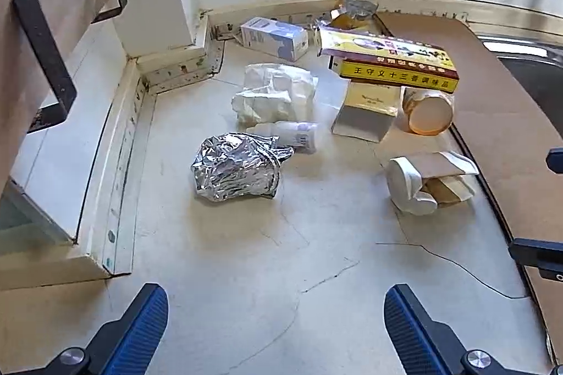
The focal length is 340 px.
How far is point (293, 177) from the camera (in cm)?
30.6
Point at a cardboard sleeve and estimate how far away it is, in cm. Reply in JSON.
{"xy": [425, 180], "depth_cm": 24.6}
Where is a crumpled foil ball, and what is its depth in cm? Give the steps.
Position in the image: (237, 167)
Endpoints: (192, 171), (282, 162)
Apparent size = √((282 - 192)² + (171 - 162)²) = 90 px
Actual size ≈ 7.8 cm
Distance = focal length × actual size / apparent size = 340 × 7.8 / 90 = 29.5 cm
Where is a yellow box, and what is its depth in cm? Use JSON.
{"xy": [369, 103], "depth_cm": 29.5}
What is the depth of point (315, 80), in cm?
33.8
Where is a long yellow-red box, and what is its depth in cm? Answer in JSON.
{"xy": [393, 62], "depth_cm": 28.7}
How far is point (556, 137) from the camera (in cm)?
30.1
